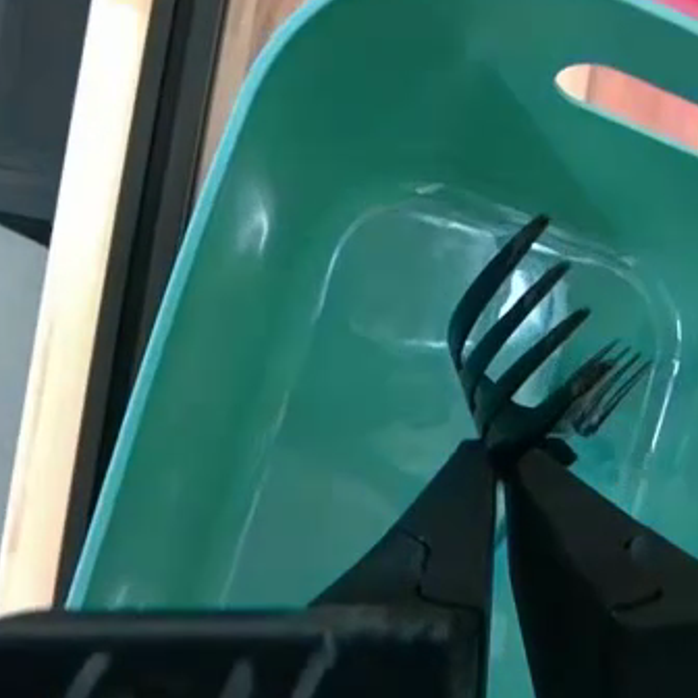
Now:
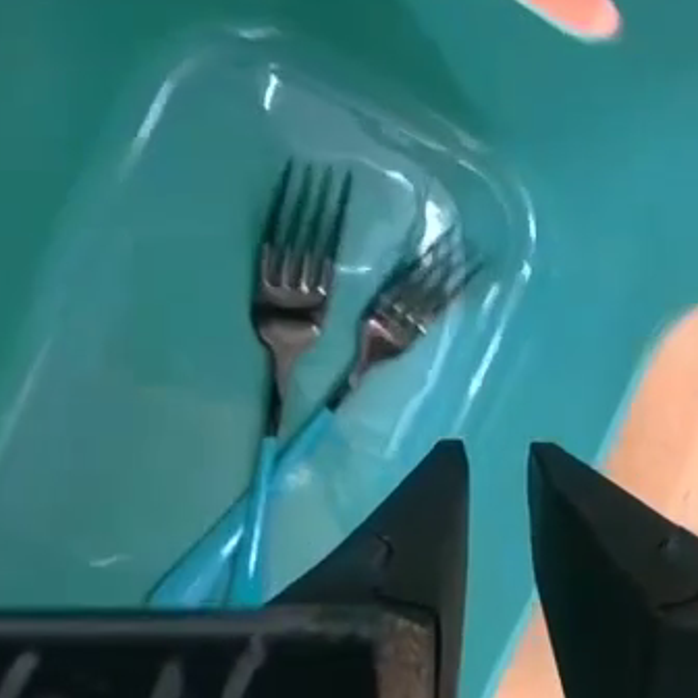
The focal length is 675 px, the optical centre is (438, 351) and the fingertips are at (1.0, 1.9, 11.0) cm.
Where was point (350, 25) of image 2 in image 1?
[510, 170]
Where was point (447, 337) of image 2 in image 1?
[616, 431]
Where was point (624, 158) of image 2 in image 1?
out of view
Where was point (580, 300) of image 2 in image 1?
out of view
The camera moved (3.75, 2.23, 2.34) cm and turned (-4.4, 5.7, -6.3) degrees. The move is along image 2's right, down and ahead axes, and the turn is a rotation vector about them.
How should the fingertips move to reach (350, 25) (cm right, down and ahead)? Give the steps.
Same point in image 1: (510, 170)
Lens distortion: small
With the camera's turn undone = (510, 170) rotated by (4.4, -5.7, 6.3) degrees = (466, 120)
Disparity in x = 466 − 350 = 116 px
Pixels from centre = 466 − 438 = 28 px
Depth = (focal length × move right − pixels from centre × move ahead) ÷ disparity = (675 × 3.75 − 28 × 2.34) ÷ 116 = (2531.25 − 65.52) ÷ 116 = 2465.73 ÷ 116 = 21.3 cm
Right of the camera = (x − centre x) × depth ÷ focal length = (350 − 438) × 21.3 ÷ 675 = -2.8 cm
Down from the camera = (y − centre y) × depth ÷ focal length = (25 − 351) × 21.3 ÷ 675 = -10.3 cm
Offset = (right, down, depth) − fingertips = (-2.8, -10.3, 21.3) − (1.0, 1.9, 11.0) = (-3.8, -12.2, 10.3) cm
Would the fingertips close on that exact spot? no
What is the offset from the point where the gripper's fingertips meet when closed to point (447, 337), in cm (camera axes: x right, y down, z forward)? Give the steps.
Same point in image 1: (616, 431)
Lens distortion: small
With the camera's turn undone = (616, 431) rotated by (4.4, -5.7, 6.3) degrees = (538, 393)
Disparity in x = 538 − 447 = 91 px
Pixels from centre = 538 − 438 = 100 px
Depth = (focal length × move right − pixels from centre × move ahead) ÷ disparity = (675 × 3.75 − 100 × 2.34) ÷ 91 = (2531.25 − 234) ÷ 91 = 2297.25 ÷ 91 = 25.2 cm
Right of the camera = (x − centre x) × depth ÷ focal length = (447 − 438) × 25.2 ÷ 675 = 0.3 cm
Down from the camera = (y − centre y) × depth ÷ focal length = (337 − 351) × 25.2 ÷ 675 = -0.5 cm
Offset = (right, down, depth) − fingertips = (0.3, -0.5, 25.2) − (1.0, 1.9, 11.0) = (-0.7, -2.4, 14.2) cm
Would the fingertips close on that exact spot? no
